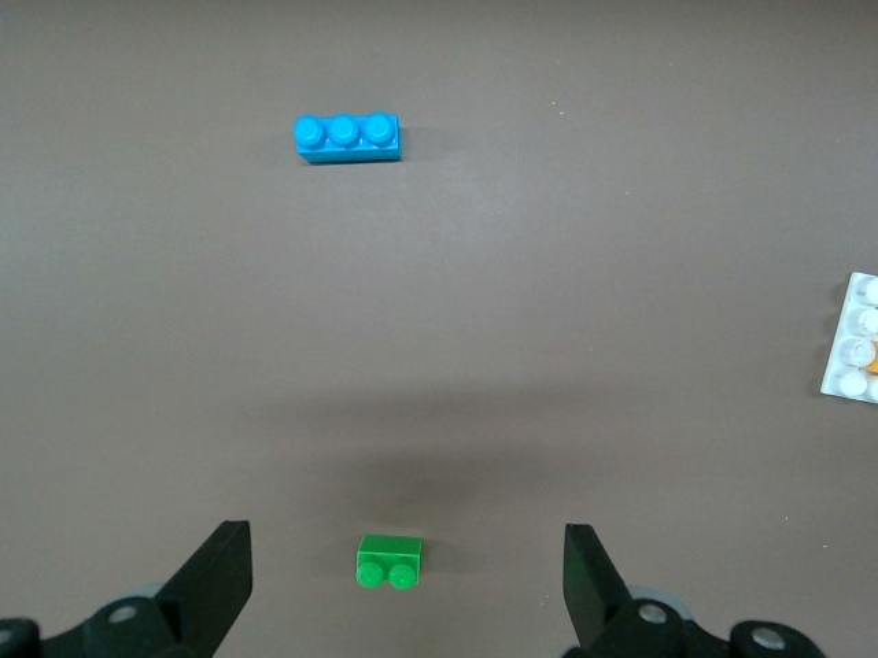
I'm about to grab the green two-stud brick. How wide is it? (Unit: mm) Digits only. 62
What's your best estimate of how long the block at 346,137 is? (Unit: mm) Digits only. 95
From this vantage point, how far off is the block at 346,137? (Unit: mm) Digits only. 477
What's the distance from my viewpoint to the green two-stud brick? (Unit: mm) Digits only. 525
